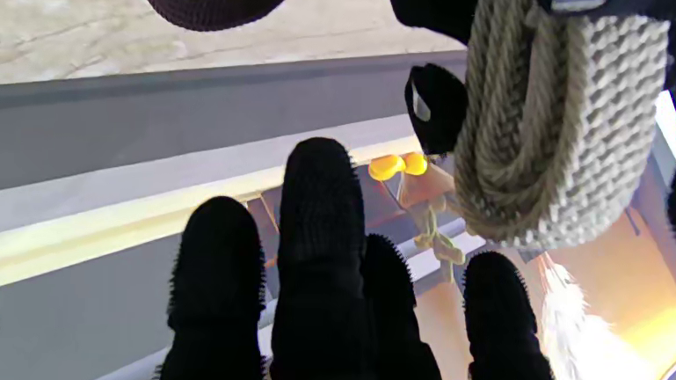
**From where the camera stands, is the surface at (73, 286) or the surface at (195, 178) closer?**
Between the surface at (195, 178) and the surface at (73, 286), the nearer to the camera turns out to be the surface at (73, 286).

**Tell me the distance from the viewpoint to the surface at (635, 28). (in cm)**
The distance between the lens and the surface at (635, 28) is 10.3 cm.

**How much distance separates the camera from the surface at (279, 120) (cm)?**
In this image, the depth of the surface at (279, 120) is roughly 53.7 cm.

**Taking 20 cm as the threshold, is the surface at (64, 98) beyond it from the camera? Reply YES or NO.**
YES

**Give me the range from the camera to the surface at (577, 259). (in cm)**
Measured from the camera, the surface at (577, 259) is 71.1 cm away.

